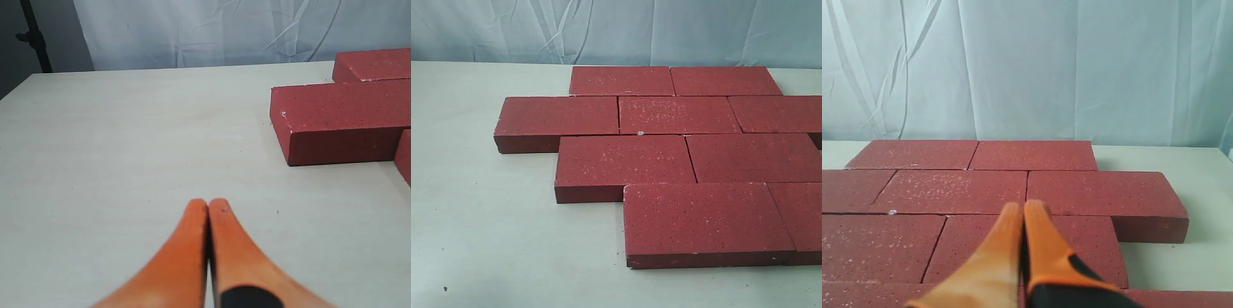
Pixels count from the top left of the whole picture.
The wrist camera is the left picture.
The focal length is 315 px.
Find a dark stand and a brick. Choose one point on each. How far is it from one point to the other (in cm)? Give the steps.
Dark stand: pixel (34, 34), depth: about 71.0 cm
Brick: pixel (347, 122), depth: about 36.8 cm
Gap in the image plane: about 58.1 cm
Depth gap = 71.0 - 36.8 = 34.2 cm
Straight-line distance = sqrt(gap in the image plane^2 + depth gap^2) = sqrt(58.1^2 + 34.2^2) = 67.4 cm
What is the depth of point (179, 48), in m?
0.69
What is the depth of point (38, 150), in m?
0.45
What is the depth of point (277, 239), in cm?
30.2
